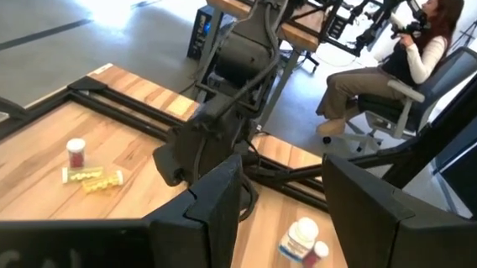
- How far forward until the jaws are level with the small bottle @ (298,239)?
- 28.3 centimetres
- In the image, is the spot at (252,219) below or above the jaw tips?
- below
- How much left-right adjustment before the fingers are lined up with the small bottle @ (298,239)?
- right 6.2 centimetres
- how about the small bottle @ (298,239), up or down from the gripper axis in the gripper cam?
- down
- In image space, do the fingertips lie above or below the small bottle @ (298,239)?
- above
